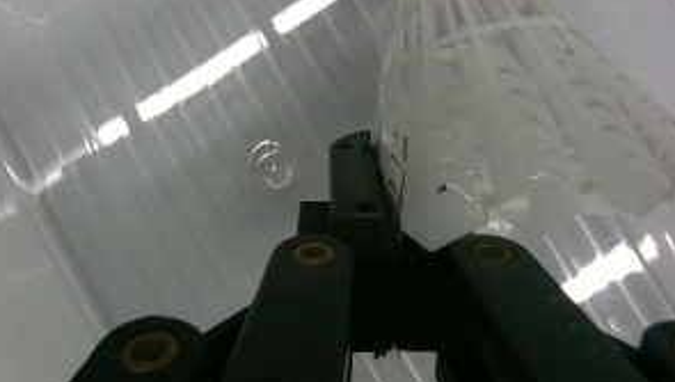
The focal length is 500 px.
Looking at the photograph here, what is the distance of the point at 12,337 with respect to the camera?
159 millimetres

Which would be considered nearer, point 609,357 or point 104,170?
point 609,357

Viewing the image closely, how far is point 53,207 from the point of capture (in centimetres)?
15.4

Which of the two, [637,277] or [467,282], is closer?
[467,282]

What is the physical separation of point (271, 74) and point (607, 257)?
10.8 centimetres

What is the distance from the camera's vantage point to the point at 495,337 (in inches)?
2.45

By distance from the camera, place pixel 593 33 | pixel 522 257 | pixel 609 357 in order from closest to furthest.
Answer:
pixel 609 357 → pixel 522 257 → pixel 593 33

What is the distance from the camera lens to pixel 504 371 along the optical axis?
0.194 ft

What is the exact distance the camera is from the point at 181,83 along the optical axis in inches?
5.81

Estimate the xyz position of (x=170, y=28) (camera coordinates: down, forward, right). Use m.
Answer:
(-0.049, 0.146, -0.051)

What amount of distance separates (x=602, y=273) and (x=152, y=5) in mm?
152

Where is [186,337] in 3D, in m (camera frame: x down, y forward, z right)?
(0.018, 0.062, -0.019)

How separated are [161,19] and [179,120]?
3.1cm

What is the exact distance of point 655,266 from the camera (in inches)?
5.48

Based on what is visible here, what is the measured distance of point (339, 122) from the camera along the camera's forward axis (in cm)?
14.4

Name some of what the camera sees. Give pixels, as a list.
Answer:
- shuttlecock (509, 101)

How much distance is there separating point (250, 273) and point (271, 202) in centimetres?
2.2

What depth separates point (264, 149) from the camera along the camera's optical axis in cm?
14.6
